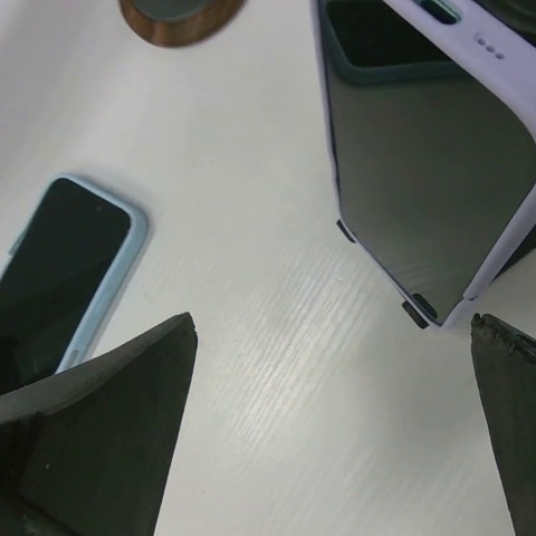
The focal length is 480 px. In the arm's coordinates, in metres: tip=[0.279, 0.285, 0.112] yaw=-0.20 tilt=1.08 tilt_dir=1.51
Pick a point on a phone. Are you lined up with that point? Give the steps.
Phone: at (77, 248)
Where the gripper would land if it went straight down: (381, 335)
Offset right in the image ~ -0.179 m
Offset up in the image ~ 0.052 m
Image right, in the arm's axes = (cos(yaw), sin(yaw)) = (cos(-0.20), sin(-0.20)) = (0.980, -0.199)
Image up, in the arm's axes = (-sin(yaw), cos(yaw)) = (0.199, 0.980)
Move = offset right * image right + offset up * image up = -0.179 * (0.980, -0.199) + 0.052 * (0.199, 0.980) = (-0.165, 0.087) m
New position = tip + move = (0.279, 0.285) + (-0.165, 0.087) = (0.114, 0.372) m
Distance to move = sqrt((-0.165)**2 + 0.087**2) = 0.187 m
Lined up (within 0.02 m)? 0.187 >= 0.02, so no
